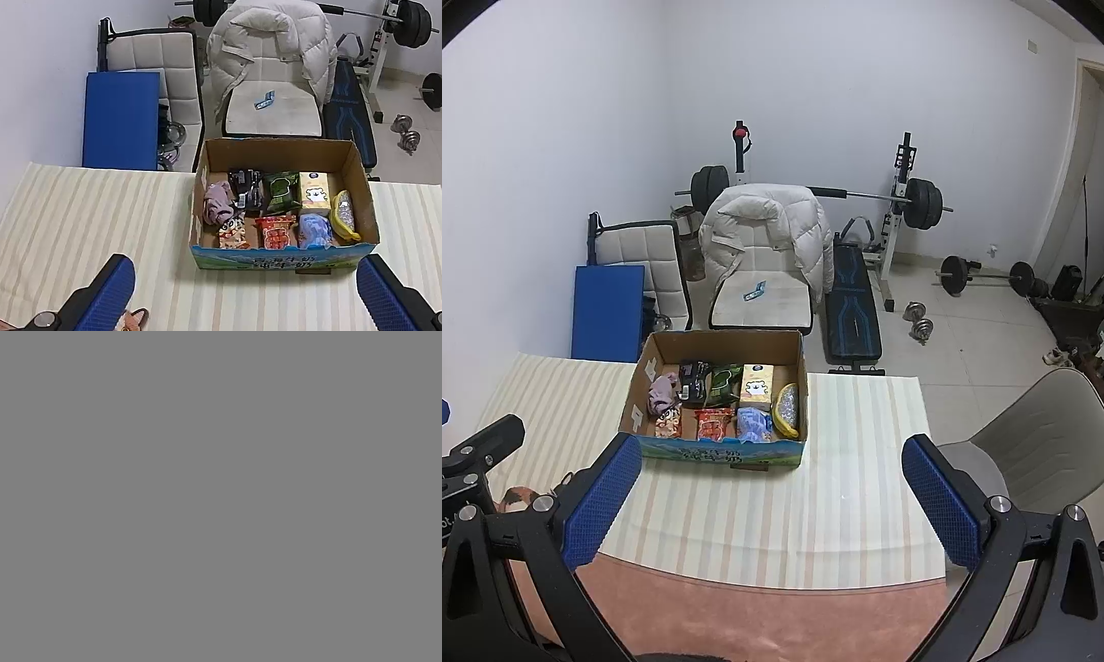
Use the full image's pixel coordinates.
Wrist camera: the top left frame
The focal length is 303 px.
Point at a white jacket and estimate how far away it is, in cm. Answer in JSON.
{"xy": [312, 35], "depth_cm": 118.4}
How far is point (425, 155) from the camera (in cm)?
165.0
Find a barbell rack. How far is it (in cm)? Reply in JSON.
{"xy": [394, 11], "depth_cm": 146.6}
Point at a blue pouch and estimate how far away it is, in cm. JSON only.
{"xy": [313, 231], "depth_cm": 54.4}
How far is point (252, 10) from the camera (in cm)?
114.0
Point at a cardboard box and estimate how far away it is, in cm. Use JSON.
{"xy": [350, 163], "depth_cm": 61.4}
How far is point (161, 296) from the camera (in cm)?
51.0
